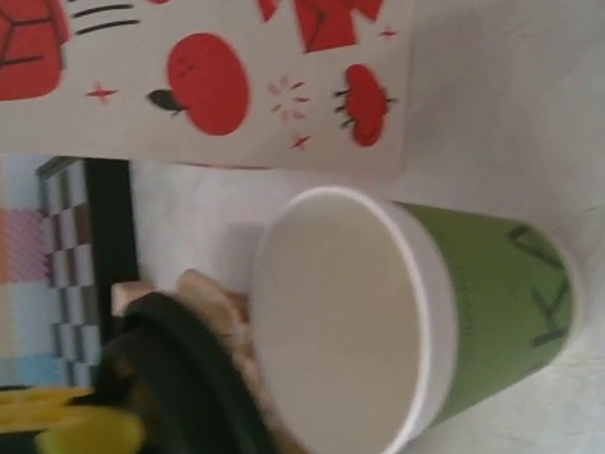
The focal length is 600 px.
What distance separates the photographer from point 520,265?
0.650ft

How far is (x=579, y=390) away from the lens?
0.760ft

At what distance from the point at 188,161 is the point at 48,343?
0.58m

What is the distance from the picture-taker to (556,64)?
0.786ft

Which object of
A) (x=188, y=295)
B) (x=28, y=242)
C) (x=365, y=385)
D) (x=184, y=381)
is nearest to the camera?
(x=184, y=381)

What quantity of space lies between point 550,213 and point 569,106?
0.04 m

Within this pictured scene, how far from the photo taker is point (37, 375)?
726 millimetres

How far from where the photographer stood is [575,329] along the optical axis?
0.23 m

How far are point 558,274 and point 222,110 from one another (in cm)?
14.5

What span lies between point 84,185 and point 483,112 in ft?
1.39

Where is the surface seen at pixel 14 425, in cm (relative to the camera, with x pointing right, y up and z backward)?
(-8.7, -6.0, -18.0)

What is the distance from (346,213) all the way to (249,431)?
0.08 metres

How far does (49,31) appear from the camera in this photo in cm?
20.7

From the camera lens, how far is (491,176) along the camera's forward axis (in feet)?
0.87

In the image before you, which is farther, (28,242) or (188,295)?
(28,242)

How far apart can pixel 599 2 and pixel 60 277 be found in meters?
0.59

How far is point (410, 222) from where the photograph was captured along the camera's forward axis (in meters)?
0.17

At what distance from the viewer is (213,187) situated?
0.47 meters

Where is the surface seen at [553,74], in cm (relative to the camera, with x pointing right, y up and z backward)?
(10.1, 6.1, -24.0)

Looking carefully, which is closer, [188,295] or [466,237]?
[466,237]

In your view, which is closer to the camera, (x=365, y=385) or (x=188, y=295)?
(x=365, y=385)

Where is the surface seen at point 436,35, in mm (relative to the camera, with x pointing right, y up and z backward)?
(64, 90, -289)

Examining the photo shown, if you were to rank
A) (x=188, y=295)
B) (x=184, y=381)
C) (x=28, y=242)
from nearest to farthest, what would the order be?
(x=184, y=381), (x=188, y=295), (x=28, y=242)
